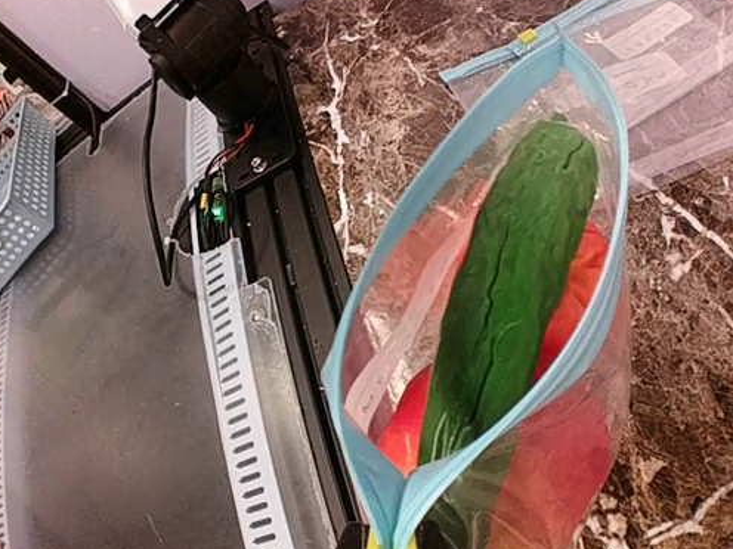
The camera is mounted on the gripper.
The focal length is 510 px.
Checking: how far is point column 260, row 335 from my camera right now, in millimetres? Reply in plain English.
Point column 260, row 335 sits 359 millimetres from the camera.
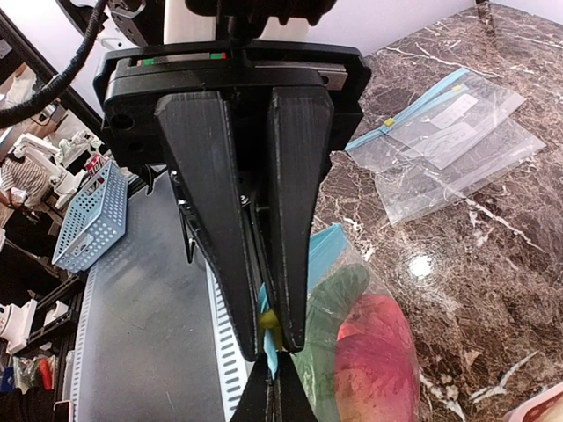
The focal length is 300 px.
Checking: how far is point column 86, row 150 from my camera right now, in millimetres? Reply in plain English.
Point column 86, row 150 sits 1021 millimetres from the camera.
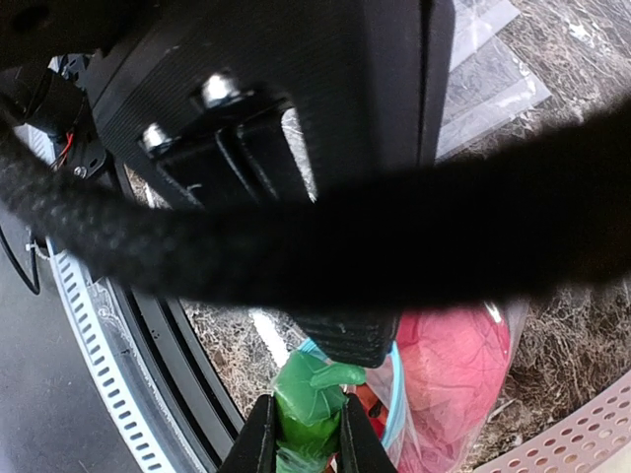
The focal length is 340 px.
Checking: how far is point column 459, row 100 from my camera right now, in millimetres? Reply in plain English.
Point column 459, row 100 sits 232 millimetres from the camera.
